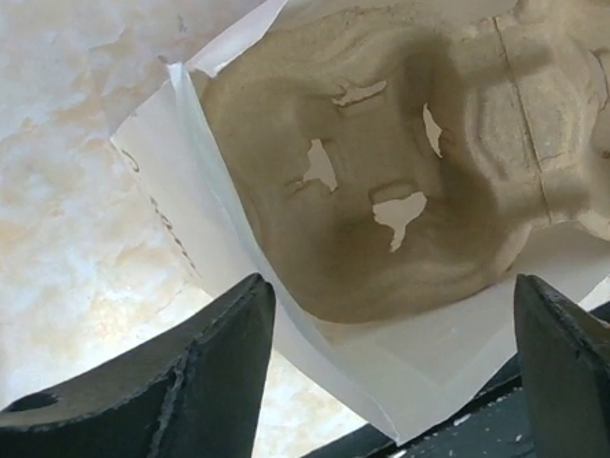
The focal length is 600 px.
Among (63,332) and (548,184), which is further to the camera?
(63,332)

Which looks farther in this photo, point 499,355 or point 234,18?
point 234,18

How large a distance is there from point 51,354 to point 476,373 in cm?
28.9

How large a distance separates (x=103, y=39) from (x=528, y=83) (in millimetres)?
293

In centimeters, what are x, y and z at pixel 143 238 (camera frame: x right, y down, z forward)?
(-10.0, 0.6, 39.5)

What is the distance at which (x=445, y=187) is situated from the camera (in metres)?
0.20

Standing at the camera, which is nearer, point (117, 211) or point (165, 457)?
point (165, 457)

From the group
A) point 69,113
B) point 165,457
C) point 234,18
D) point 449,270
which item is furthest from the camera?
point 234,18

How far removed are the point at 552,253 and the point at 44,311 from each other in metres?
0.30

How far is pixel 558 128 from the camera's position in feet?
0.55

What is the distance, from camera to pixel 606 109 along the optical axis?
181mm

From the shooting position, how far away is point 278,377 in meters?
0.43

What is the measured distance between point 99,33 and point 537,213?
302 millimetres

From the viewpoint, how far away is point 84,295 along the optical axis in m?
0.39

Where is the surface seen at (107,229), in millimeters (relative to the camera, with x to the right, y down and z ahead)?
(-119, 0, 388)

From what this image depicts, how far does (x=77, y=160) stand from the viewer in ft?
1.25

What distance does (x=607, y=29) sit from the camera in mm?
175

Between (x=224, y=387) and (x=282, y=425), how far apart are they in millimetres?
346

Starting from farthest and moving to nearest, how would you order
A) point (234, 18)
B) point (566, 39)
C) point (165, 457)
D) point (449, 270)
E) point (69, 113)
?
point (234, 18), point (69, 113), point (449, 270), point (566, 39), point (165, 457)

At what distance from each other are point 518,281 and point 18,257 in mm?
317

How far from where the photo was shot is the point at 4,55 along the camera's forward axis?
364 millimetres

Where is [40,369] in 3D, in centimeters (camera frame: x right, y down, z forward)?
(-15.5, 8.3, 38.1)

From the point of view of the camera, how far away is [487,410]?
49.6cm
